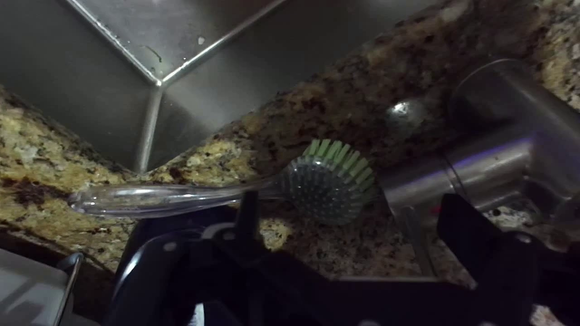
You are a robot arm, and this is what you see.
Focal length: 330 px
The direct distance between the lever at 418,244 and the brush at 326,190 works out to 0.07 m.
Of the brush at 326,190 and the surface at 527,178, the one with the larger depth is the brush at 326,190.
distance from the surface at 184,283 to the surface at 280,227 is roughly 0.21 m
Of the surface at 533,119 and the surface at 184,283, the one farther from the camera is the surface at 533,119.
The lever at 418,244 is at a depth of 0.20 m.
